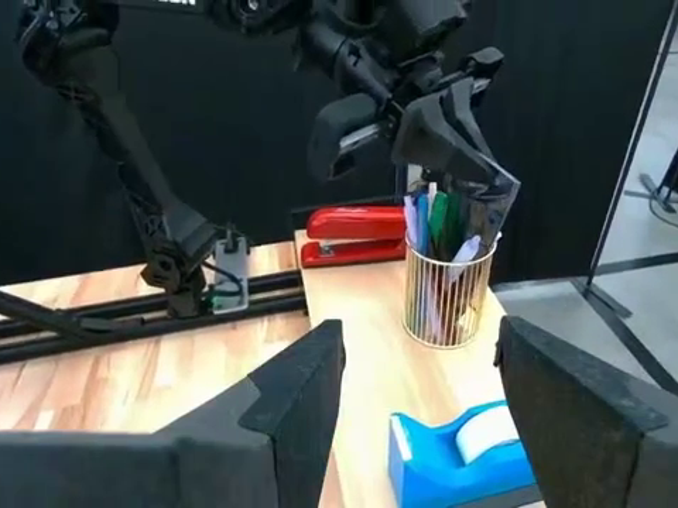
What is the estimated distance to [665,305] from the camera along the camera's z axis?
1.805 meters

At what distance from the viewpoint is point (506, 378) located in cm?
9.8

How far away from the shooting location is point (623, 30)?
54.52 inches

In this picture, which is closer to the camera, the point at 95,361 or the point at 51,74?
the point at 51,74

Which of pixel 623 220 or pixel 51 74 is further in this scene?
pixel 623 220

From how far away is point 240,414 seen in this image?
6.3cm

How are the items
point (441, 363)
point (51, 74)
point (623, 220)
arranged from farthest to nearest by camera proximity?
point (623, 220), point (51, 74), point (441, 363)

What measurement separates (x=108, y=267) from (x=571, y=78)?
1.619m

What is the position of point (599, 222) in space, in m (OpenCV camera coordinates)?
(1.060, -0.129, 1.773)

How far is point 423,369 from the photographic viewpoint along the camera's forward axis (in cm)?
40.7

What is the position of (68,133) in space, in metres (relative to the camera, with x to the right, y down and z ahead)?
(-0.719, -0.323, 1.278)

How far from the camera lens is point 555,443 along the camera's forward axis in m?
0.076

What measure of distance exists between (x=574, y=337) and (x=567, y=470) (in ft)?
6.143

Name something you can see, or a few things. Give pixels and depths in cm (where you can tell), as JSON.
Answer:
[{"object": "wire pen cup", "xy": [449, 288]}, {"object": "tape dispenser", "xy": [466, 445], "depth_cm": 29.4}]

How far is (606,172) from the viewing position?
165.1 centimetres

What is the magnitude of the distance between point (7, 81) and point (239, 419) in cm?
146.1

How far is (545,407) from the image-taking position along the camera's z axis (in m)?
0.079

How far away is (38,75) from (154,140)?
92.0 centimetres
